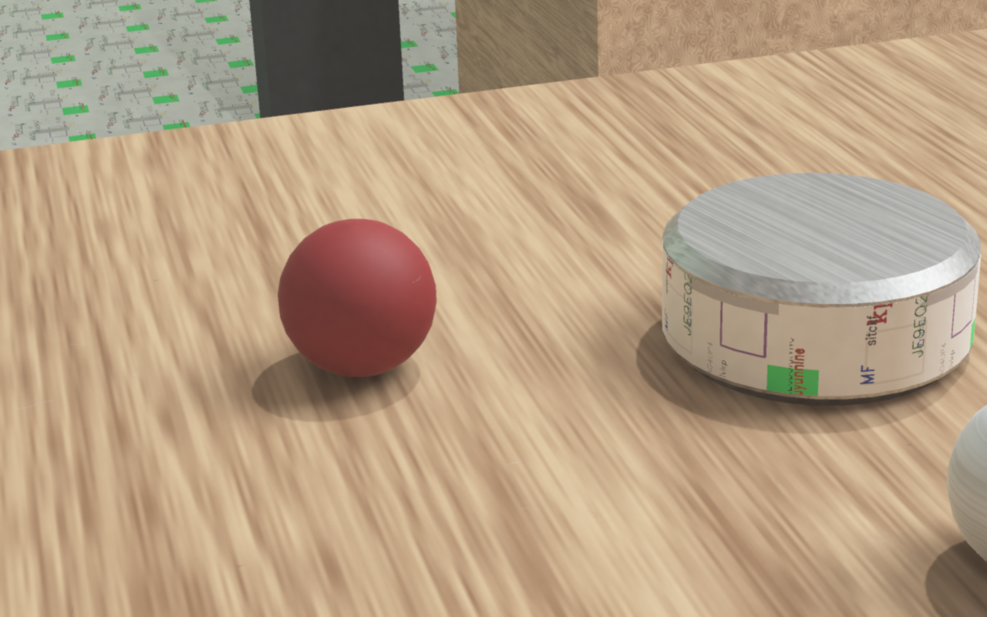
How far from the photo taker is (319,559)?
0.42m

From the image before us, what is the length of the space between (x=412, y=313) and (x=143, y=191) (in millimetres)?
185

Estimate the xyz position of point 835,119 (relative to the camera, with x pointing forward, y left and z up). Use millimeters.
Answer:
(675, -126, 70)

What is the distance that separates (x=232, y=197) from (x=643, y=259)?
14.9 cm

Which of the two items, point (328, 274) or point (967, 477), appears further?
point (328, 274)

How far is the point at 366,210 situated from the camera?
60.9cm

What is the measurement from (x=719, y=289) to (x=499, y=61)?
1.94 metres

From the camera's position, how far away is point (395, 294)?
0.48m

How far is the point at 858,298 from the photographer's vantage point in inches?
18.09

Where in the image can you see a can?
(820, 288)

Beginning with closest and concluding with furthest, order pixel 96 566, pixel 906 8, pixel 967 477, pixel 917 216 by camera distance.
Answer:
pixel 967 477 < pixel 96 566 < pixel 917 216 < pixel 906 8

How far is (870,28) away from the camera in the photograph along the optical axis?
2.06 m

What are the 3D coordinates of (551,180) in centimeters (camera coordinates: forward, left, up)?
(62.8, -2.0, 4.4)

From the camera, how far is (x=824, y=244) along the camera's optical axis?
0.48m

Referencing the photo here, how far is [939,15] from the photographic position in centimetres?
207.4

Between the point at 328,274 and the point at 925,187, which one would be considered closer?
the point at 328,274

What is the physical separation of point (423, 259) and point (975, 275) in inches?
5.72

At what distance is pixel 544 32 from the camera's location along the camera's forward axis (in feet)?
7.10
